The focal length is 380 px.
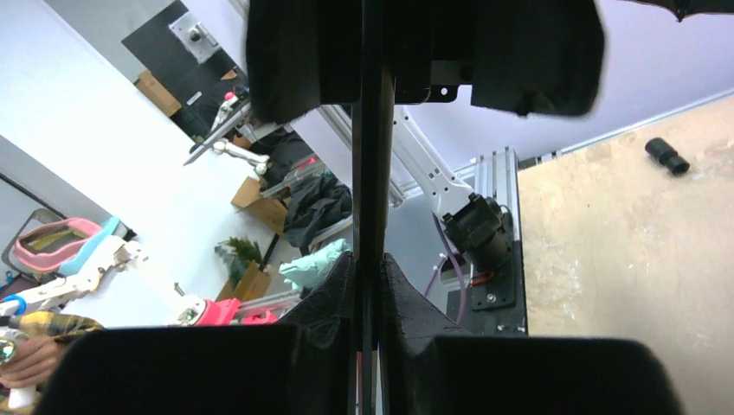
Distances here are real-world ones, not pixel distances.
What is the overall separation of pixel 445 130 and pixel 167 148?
2416 mm

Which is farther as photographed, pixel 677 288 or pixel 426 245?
pixel 426 245

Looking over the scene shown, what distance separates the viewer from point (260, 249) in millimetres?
2921

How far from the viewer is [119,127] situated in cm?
239.5

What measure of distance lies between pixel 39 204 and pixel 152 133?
0.797 metres

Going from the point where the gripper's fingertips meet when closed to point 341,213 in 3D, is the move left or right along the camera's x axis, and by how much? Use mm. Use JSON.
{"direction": "left", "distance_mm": 82}

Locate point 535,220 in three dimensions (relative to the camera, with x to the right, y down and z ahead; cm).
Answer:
(28.5, 1.3, 66.1)

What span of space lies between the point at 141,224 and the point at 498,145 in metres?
2.295

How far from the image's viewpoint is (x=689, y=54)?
0.612 m

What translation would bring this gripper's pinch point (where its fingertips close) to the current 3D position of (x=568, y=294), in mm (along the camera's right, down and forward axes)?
(277, 90, 381)

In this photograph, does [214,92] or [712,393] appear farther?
[214,92]

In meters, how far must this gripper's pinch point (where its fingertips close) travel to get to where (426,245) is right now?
0.644

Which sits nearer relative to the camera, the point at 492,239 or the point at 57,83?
the point at 492,239

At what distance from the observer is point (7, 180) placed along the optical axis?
197.0cm

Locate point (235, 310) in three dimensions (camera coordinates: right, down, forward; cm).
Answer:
(-37.9, 26.8, 102.0)

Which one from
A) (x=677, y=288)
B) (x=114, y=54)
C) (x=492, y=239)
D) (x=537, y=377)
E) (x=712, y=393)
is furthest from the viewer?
(x=114, y=54)

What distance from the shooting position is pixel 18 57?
2081 mm

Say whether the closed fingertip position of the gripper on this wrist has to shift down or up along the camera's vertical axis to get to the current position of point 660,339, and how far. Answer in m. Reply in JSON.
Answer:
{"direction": "down", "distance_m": 0.119}

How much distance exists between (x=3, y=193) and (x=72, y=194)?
10.90 inches

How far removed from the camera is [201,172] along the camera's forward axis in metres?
2.778

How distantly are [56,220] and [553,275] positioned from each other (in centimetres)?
255.1

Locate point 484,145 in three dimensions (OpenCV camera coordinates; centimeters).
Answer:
(24.9, -15.1, 84.8)

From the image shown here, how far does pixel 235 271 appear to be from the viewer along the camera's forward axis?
8.681 ft

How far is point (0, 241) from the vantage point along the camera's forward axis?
184.4cm

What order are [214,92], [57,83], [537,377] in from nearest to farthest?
1. [537,377]
2. [214,92]
3. [57,83]

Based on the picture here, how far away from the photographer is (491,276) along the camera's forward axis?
0.616 meters

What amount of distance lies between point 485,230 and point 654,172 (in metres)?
0.285
